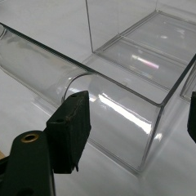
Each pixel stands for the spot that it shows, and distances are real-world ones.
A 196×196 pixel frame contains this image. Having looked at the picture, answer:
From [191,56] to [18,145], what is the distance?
0.832 feet

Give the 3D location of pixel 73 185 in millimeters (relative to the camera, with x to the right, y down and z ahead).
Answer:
(-19, 71, 147)

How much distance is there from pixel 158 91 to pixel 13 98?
0.167 m

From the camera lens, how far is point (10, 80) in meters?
0.236

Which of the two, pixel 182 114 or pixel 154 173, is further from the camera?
pixel 182 114

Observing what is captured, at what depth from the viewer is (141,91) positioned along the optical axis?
0.206 meters

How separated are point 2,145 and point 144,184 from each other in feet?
0.437

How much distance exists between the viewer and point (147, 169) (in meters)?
0.148

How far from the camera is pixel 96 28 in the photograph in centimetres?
23.6

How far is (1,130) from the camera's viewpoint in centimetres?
18.9

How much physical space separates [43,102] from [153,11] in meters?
0.271

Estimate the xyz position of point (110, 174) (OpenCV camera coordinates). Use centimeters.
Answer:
(1.1, 6.4, 14.9)

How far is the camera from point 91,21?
224mm

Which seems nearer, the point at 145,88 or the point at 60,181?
the point at 60,181

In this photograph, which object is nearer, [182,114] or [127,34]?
[182,114]

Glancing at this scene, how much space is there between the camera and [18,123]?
19.2 centimetres

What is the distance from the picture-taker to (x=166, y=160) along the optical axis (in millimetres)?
151
